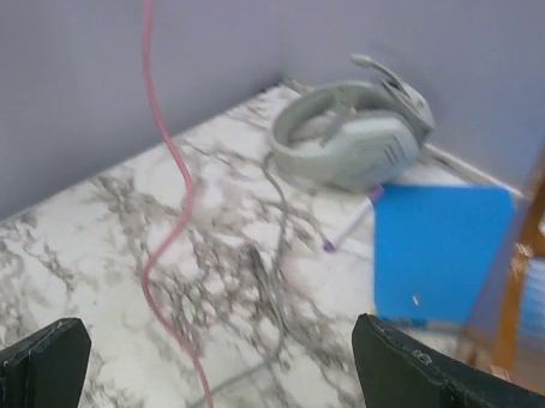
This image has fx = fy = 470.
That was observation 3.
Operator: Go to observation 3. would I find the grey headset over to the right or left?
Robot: Right.
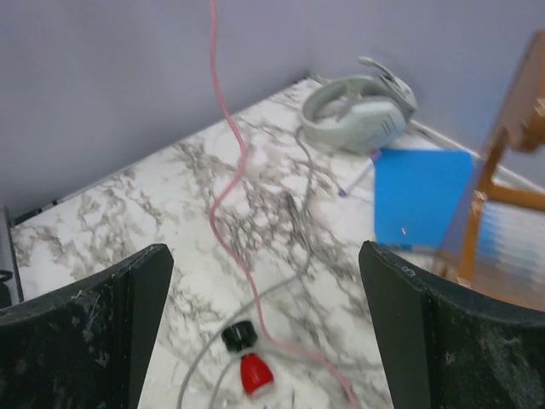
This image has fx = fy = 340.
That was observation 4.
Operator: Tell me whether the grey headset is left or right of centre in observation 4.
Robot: Right.
